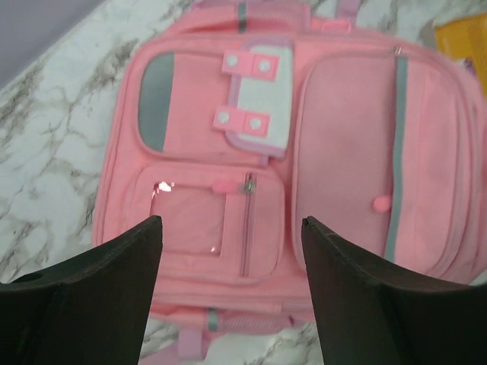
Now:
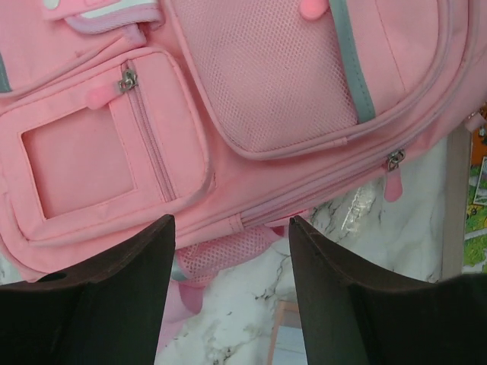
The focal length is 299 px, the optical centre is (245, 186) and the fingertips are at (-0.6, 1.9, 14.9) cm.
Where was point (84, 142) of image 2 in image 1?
[196, 209]
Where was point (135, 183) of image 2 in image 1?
[222, 253]
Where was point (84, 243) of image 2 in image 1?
[163, 278]
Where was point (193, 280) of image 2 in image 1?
[217, 334]
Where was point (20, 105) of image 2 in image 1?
[164, 164]
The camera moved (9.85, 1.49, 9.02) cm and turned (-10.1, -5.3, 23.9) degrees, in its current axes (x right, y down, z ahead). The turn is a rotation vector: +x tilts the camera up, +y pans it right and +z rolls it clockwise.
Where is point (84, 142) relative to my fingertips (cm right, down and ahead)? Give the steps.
Match in image 1: (196, 209)
Lens distortion: small
Without the rotation = (196, 209) rotated by (10.1, 5.3, -23.9) degrees = (226, 170)
Parallax in x = 226 − 84 = 142 px
Pixels from centre = 226 − 245 = -19 px
Depth = (focal length × move right − pixels from centre × move ahead) / parallax = (299 × 9.85 − (-19) × 9.02) / 142 = (2945.15 − (-171.38)) / 142 = 3116.53 / 142 = 21.9 cm
Right of the camera ≈ -11.9 cm
Down from the camera ≈ -3.2 cm
From the fingertips = (right, down, depth) − fingertips = (-11.9, -3.2, 21.9) − (-0.6, 1.9, 14.9) = (-11.3, -5.1, 7.0) cm
Between the fingers? no
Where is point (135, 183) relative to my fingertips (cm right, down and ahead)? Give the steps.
Match in image 1: (222, 253)
Lens distortion: small
Without the rotation = (222, 253) rotated by (10.1, 5.3, -23.9) degrees = (267, 199)
Parallax in x = 267 − 135 = 132 px
Pixels from centre = 267 − 245 = 22 px
Depth = (focal length × move right − pixels from centre × move ahead) / parallax = (299 × 9.85 − 22 × 9.02) / 132 = (2945.15 − 198.44) / 132 = 2746.71 / 132 = 20.8 cm
Right of the camera = (x − centre x) × depth / focal length = (135 − 245) × 20.8 / 299 = -7.7 cm
Down from the camera = (y − centre y) × depth / focal length = (183 − 186) × 20.8 / 299 = -0.2 cm
From the fingertips = (right, down, depth) − fingertips = (-7.7, -0.2, 20.8) − (-0.6, 1.9, 14.9) = (-7.1, -2.1, 5.9) cm
Between the fingers? no
